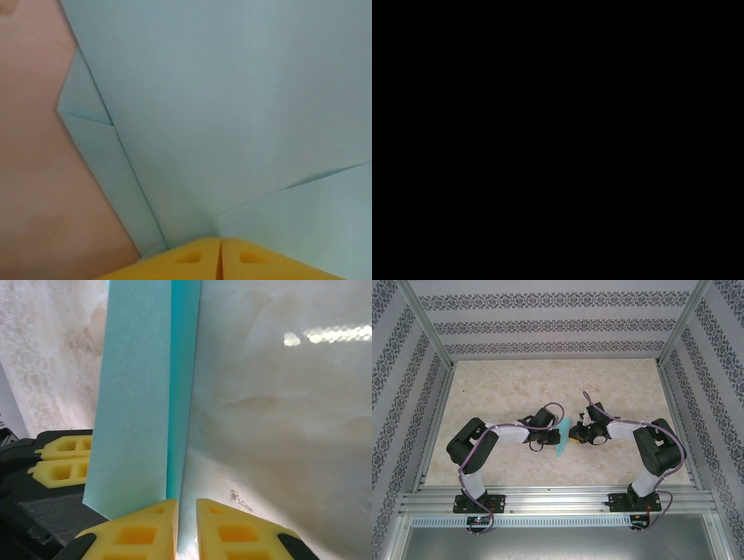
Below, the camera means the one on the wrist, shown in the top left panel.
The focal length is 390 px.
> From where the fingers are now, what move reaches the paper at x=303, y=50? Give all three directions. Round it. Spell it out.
Right by two centimetres, up by four centimetres and forward by three centimetres.
